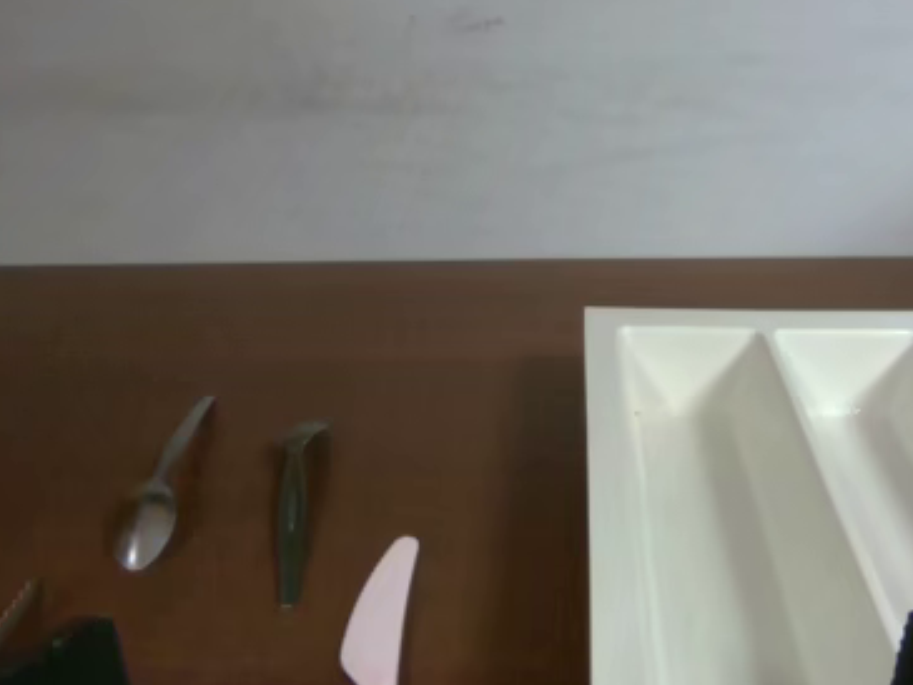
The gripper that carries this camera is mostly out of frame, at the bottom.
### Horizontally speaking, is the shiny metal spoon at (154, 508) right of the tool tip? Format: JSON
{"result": false}

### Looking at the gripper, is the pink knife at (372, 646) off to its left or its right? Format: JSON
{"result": "left"}

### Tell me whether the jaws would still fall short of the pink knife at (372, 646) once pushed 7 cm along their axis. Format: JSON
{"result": true}

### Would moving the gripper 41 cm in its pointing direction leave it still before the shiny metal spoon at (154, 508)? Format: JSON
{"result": false}

